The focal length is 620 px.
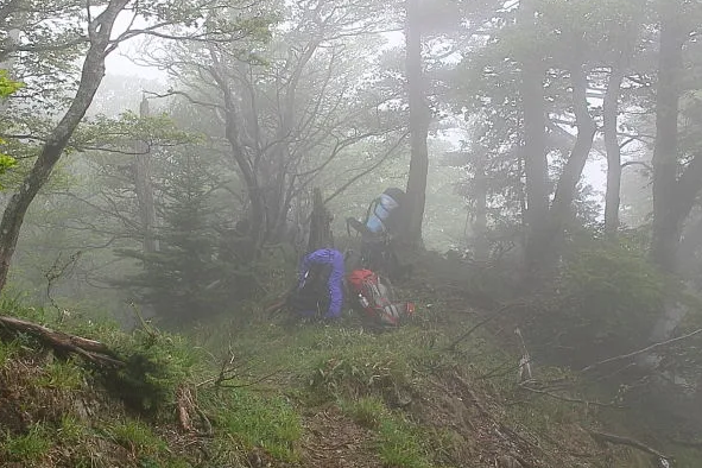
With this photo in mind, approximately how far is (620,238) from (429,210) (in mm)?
16727

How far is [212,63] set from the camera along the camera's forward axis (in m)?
18.0

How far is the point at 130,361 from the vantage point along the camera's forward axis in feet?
19.7

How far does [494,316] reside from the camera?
1469 cm

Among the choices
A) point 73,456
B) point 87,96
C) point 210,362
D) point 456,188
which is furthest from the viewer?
point 456,188

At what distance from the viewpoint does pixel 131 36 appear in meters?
8.58

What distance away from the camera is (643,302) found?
13366mm

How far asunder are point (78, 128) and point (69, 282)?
10526mm

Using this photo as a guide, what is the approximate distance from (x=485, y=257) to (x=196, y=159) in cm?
980

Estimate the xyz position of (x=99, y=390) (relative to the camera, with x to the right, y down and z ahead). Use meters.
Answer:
(-2.37, 1.47, 5.74)

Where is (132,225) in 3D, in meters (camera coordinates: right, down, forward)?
(-6.07, -0.25, 16.90)

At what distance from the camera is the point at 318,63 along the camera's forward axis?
2187 cm

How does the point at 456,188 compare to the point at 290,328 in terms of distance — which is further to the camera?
the point at 456,188

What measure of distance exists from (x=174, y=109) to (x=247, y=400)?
48.4 ft

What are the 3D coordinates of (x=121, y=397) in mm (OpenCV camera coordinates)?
(-2229, 1584, 5921)

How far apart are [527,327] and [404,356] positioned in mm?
5297

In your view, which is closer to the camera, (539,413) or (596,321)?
(539,413)

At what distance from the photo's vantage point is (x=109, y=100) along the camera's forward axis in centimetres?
3840

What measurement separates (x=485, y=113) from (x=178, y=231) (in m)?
11.1

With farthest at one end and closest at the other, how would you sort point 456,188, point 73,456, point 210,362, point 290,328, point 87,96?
point 456,188 → point 290,328 → point 210,362 → point 87,96 → point 73,456

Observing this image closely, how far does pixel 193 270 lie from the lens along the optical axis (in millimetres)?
14269

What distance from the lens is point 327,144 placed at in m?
22.9

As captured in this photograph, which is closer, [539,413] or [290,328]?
[539,413]
